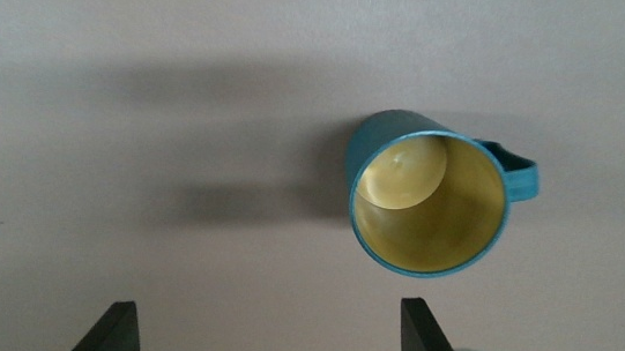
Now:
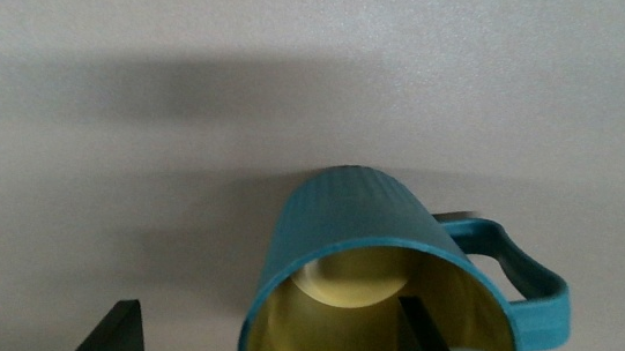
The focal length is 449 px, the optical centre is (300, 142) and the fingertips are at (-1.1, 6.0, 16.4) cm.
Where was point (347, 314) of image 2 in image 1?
[403, 213]
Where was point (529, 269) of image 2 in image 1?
[514, 158]
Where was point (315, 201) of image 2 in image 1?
[364, 135]
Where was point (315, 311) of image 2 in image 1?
[383, 214]
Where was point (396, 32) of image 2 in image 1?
[424, 18]
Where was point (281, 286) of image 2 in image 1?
[358, 198]
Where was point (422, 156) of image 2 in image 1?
[443, 101]
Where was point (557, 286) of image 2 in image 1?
[531, 164]
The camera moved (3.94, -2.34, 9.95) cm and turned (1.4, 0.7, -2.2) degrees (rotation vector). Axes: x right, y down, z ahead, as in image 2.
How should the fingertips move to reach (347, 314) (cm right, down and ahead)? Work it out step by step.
Match in image 1: (403, 213)
Lens distortion: small
Corrected for the turn = (403, 213) rotated by (-1.4, -0.7, 2.2) degrees = (395, 228)
Disparity in y = 228 − 314 = -86 px
Pixels from centre = 228 − 142 = 86 px
Depth = (focal length × move down − pixels from centre × move ahead) / disparity = (449 × (-2.34) − 86 × 9.95) / (-86) = (-1050.66 − 855.7) / (-86) = -1906.36 / (-86) = 22.2 cm
Right of the camera = (x − centre x) × depth / focal length = (347 − 300) × 22.2 / 449 = 2.3 cm
Down from the camera = (y − centre y) × depth / focal length = (314 − 142) × 22.2 / 449 = 8.5 cm
Offset = (right, down, depth) − fingertips = (2.3, 8.5, 22.2) − (-1.1, 6.0, 16.4) = (3.4, 2.5, 5.8) cm
Would the fingertips close on that exact spot? no
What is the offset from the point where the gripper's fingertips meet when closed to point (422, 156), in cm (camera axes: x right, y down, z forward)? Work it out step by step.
Match in image 1: (443, 101)
Lens distortion: small
Corrected for the turn = (443, 101) rotated by (-1.4, -0.7, 2.2) degrees = (438, 118)
Disparity in y = 118 − 156 = -38 px
Pixels from centre = 118 − 142 = -24 px
Depth = (focal length × move down − pixels from centre × move ahead) / disparity = (449 × (-2.34) − (-24) × 9.95) / (-38) = (-1050.66 − (-238.8)) / (-38) = -811.86 / (-38) = 21.4 cm
Right of the camera = (x − centre x) × depth / focal length = (422 − 300) × 21.4 / 449 = 5.8 cm
Down from the camera = (y − centre y) × depth / focal length = (156 − 142) × 21.4 / 449 = 0.7 cm
Offset = (right, down, depth) − fingertips = (5.8, 0.7, 21.4) − (-1.1, 6.0, 16.4) = (6.9, -5.3, 5.0) cm
Would the fingertips close on that exact spot? no
